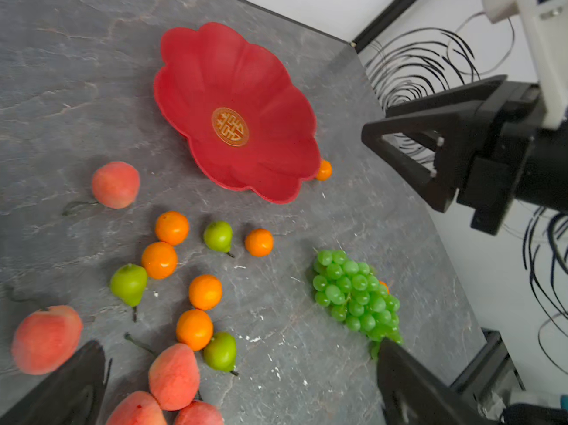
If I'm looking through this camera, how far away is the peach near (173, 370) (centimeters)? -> roughly 23.2 cm
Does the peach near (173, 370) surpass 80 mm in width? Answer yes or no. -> no
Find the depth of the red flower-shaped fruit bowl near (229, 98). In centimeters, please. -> roughly 44.5 cm
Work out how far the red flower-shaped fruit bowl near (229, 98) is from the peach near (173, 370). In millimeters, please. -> roughly 339 mm
